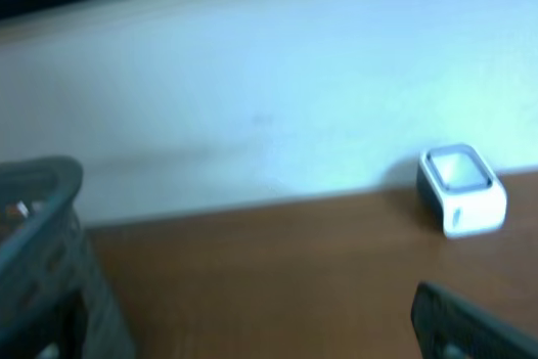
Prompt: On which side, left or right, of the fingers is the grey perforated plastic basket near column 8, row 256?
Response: Should be left.

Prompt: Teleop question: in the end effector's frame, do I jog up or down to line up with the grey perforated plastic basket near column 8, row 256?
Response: It's down.

